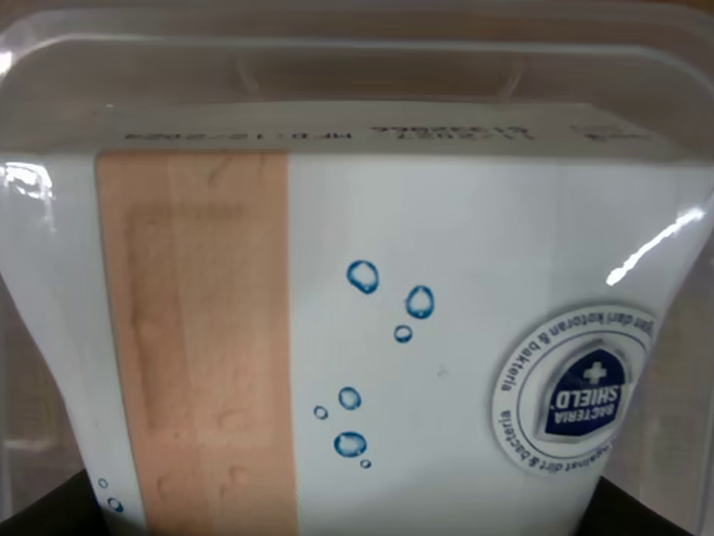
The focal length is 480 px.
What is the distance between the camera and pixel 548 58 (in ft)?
0.541

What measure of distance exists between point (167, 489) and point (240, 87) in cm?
14.8

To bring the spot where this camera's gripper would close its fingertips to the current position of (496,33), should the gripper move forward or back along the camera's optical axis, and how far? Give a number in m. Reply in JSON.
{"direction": "forward", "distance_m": 0.071}

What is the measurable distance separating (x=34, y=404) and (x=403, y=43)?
0.204m

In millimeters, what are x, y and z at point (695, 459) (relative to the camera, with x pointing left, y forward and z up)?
(-125, 179, -71)

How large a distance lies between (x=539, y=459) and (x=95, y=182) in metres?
0.061

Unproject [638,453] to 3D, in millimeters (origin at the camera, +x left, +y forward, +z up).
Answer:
(-105, 180, -69)

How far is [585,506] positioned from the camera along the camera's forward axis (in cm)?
6.3

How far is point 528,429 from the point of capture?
2.31 inches

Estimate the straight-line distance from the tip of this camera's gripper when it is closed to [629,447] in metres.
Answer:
0.138

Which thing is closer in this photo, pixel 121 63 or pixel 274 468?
pixel 274 468

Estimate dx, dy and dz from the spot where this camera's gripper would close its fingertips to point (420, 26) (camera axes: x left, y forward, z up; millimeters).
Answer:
(-24, 72, 119)

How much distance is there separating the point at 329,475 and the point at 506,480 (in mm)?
22

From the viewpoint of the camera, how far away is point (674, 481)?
181mm

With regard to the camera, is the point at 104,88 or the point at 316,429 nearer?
the point at 316,429

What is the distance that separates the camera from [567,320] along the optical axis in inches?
2.15

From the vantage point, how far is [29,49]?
7.02 inches

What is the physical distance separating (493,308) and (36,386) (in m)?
0.210

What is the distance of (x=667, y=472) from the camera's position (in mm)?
180

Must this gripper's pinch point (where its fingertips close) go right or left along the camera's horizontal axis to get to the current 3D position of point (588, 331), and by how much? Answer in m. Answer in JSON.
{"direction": "right", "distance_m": 0.028}

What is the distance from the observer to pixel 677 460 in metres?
0.180

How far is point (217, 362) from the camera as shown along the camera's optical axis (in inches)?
2.23

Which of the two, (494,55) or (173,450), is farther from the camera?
(494,55)

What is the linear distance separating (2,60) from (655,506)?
30.0 cm

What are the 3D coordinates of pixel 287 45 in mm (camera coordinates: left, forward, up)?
(25, 171, 79)
